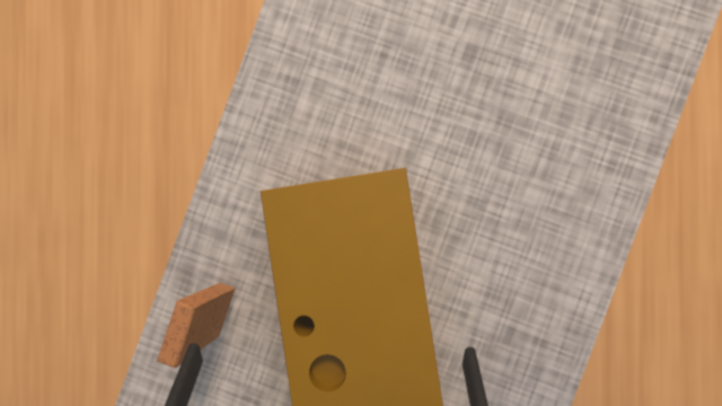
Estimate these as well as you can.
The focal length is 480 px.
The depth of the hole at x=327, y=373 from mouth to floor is 0.8 centimetres.
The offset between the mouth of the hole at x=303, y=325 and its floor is 1.8 centimetres.
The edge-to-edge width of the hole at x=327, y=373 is 1.7 centimetres.
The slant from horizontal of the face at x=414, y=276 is 0°.
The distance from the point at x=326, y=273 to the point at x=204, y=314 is 5.4 centimetres.
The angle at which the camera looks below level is 86°.
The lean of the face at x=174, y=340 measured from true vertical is 90°.
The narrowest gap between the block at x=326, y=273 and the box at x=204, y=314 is 2.5 centimetres.
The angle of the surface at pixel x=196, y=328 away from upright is 0°.
